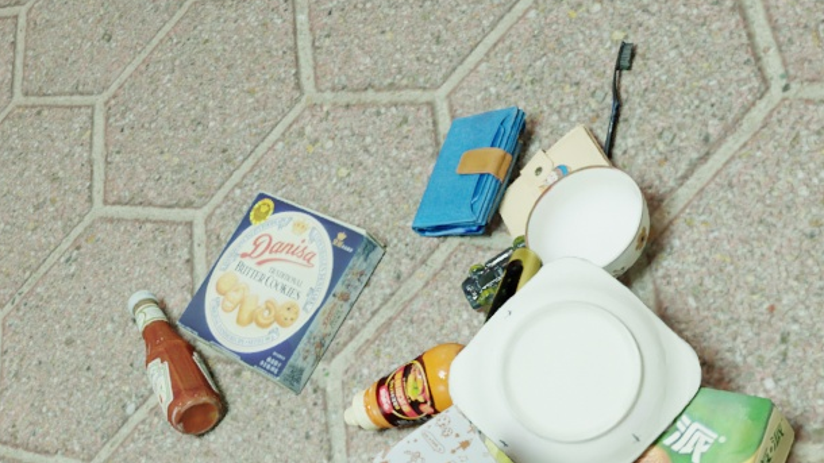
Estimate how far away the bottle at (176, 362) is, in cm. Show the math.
Edges: (134, 293), (209, 431)
True size ≈ 17.3 cm
Size in the image = √((209 - 134)² + (431 - 293)²) = 157 px
Focal length ≈ 1240 px
Distance = focal length · true size / size in the image = 1240 · 17.3 / 157 = 136.6 cm
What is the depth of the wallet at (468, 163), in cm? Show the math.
Edges: (497, 109), (446, 236)
True size ≈ 13.7 cm
Size in the image = √((497 - 446)² + (236 - 109)²) = 137 px
Distance = focal length · true size / size in the image = 1240 · 13.7 / 137 = 124.0 cm
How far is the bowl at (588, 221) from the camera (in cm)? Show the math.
Edges: (527, 222), (649, 221)
True size ≈ 11.1 cm
Size in the image = √((649 - 527)² + (222 - 221)²) = 122 px
Distance = focal length · true size / size in the image = 1240 · 11.1 / 122 = 112.8 cm
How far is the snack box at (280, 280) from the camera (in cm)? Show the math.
Edges: (326, 216), (238, 361)
True size ≈ 18.2 cm
Size in the image = √((326 - 238)² + (361 - 216)²) = 170 px
Distance = focal length · true size / size in the image = 1240 · 18.2 / 170 = 132.8 cm
